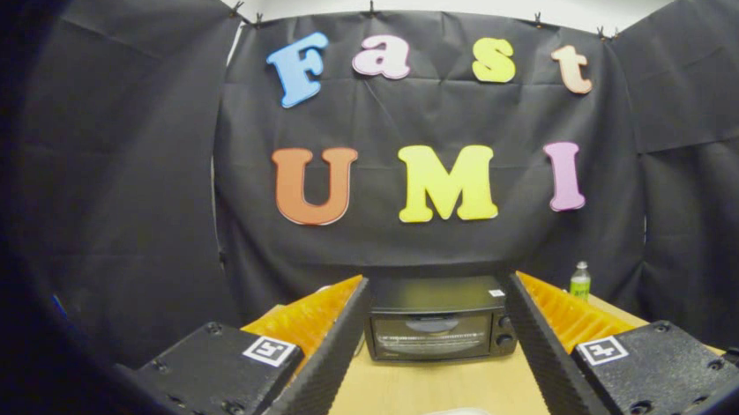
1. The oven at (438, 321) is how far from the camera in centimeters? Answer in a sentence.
From where the picture was taken, the oven at (438, 321) is about 54.7 centimetres away.
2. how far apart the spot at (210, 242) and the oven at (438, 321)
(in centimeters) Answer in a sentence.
As the crow flies, the spot at (210, 242) to the oven at (438, 321) is 86.0 centimetres.
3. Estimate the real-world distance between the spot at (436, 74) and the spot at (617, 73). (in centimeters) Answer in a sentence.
The distance of the spot at (436, 74) from the spot at (617, 73) is about 93.5 centimetres.
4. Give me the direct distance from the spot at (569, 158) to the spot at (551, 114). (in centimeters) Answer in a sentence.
The spot at (569, 158) and the spot at (551, 114) sit about 22.2 centimetres from each other.
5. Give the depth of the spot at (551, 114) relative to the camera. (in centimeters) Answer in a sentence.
The spot at (551, 114) has a depth from the camera of 89.4 centimetres.
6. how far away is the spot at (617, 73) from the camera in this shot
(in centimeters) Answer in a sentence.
From the lens, the spot at (617, 73) is about 80.2 centimetres away.
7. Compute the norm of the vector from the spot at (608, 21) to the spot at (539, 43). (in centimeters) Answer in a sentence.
The Euclidean distance from the spot at (608, 21) to the spot at (539, 43) measures 73.6 centimetres.
